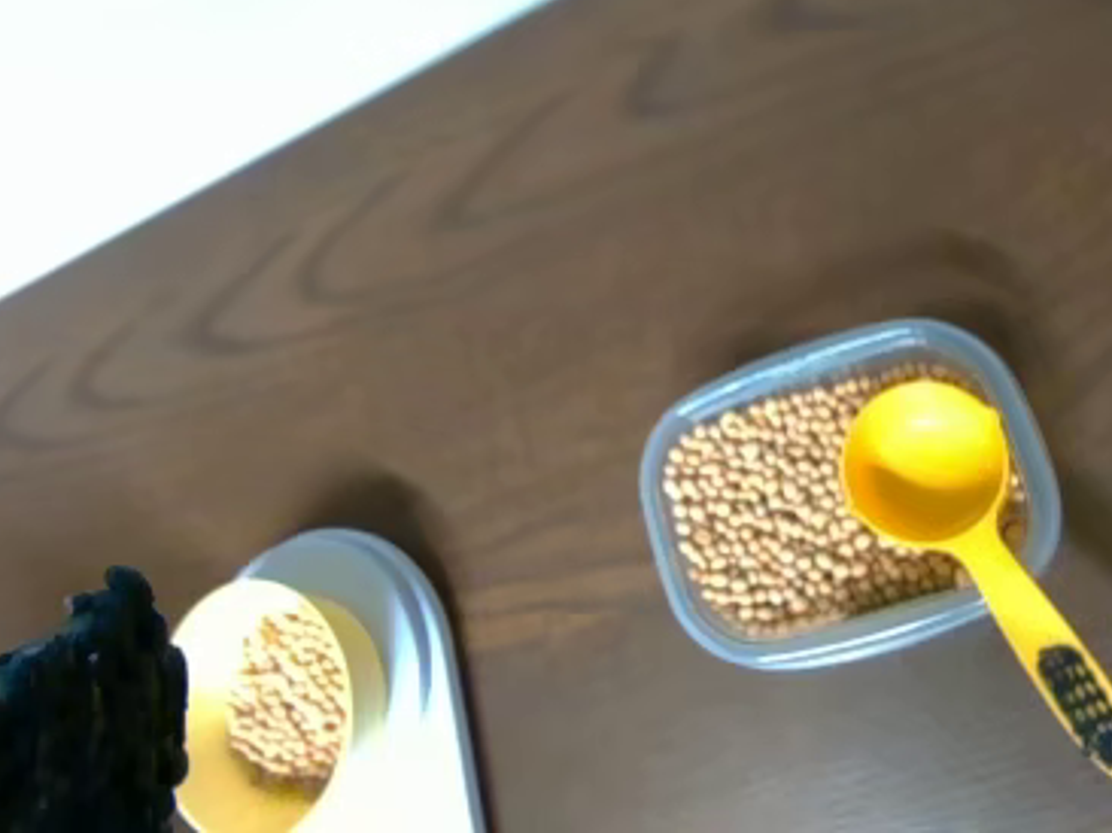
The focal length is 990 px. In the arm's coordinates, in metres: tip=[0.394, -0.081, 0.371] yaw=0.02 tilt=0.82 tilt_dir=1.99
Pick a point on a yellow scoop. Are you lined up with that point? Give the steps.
Yellow scoop: at (925, 457)
Going straight down, the gripper lands at: (953, 612)
Offset right in the image ~ -0.007 m
Offset up in the image ~ 0.059 m
Image right, in the arm's axes = (cos(yaw), sin(yaw)) = (cos(0.02), sin(0.02)) = (1.000, 0.020)
Image up, in the arm's axes = (-sin(yaw), cos(yaw)) = (-0.020, 1.000)
Move = offset right * image right + offset up * image up = -0.007 * (1.000, 0.020) + 0.059 * (-0.020, 1.000) = (-0.008, 0.059) m
Target = tip + move = (0.394, -0.081) + (-0.008, 0.059) = (0.386, -0.022) m
Length of the move = sqrt((-0.008)**2 + 0.059**2) = 0.060 m
Lined up (within 0.02 m)? 0.060 >= 0.02, so no
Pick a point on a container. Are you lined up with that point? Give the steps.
Container: at (903, 342)
Going straight down, the gripper lands at: (953, 612)
Offset right in the image ~ -0.010 m
Offset up in the image ~ 0.104 m
Image right, in the arm's axes = (cos(yaw), sin(yaw)) = (cos(0.02), sin(0.02)) = (1.000, 0.020)
Image up, in the arm's axes = (-sin(yaw), cos(yaw)) = (-0.020, 1.000)
Move = offset right * image right + offset up * image up = -0.010 * (1.000, 0.020) + 0.104 * (-0.020, 1.000) = (-0.012, 0.104) m
Target = tip + move = (0.394, -0.081) + (-0.012, 0.104) = (0.382, 0.023) m
Length of the move = sqrt((-0.012)**2 + 0.104**2) = 0.105 m
Lined up (within 0.02 m)? 0.105 >= 0.02, so no
